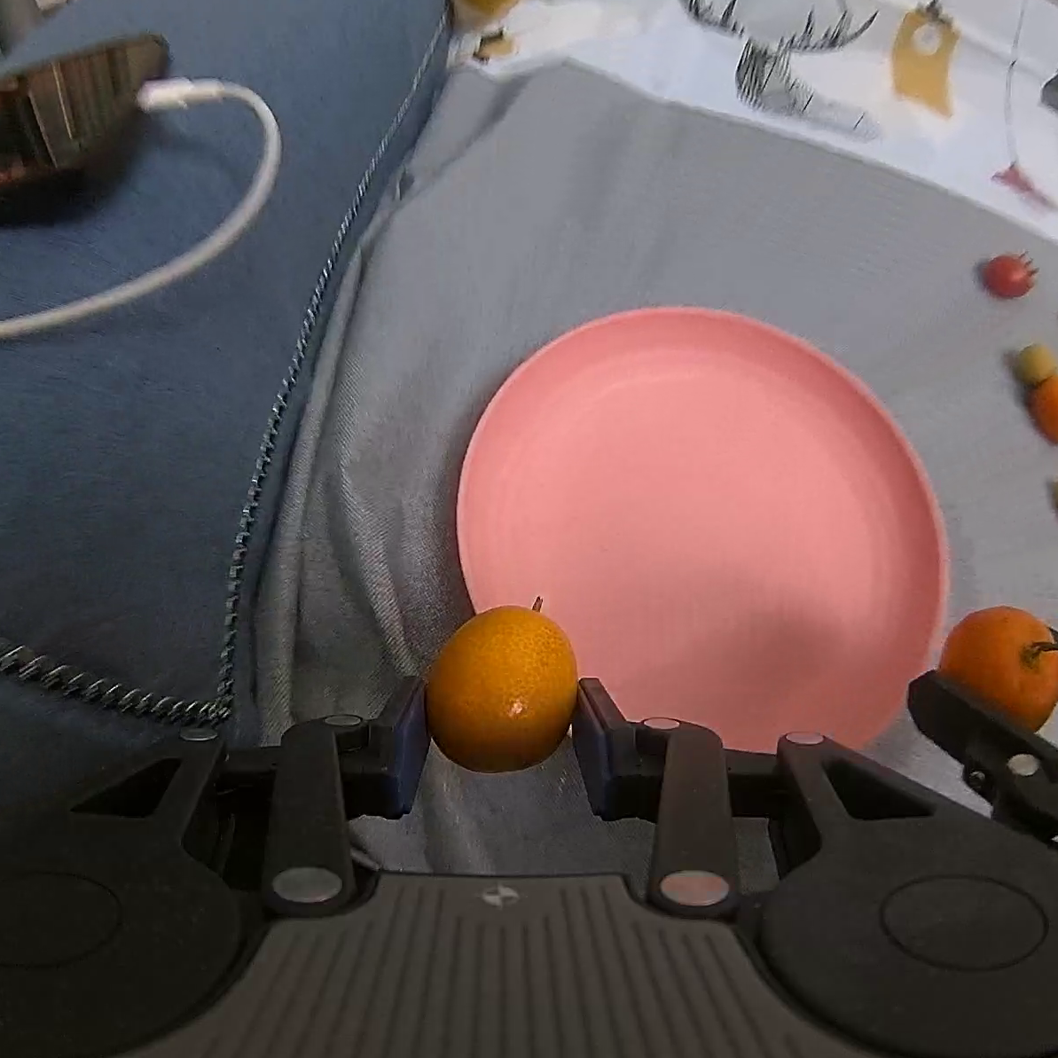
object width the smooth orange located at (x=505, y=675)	3.2 cm
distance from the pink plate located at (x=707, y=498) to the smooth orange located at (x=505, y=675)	15.3 cm
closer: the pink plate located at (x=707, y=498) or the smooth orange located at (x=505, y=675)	the smooth orange
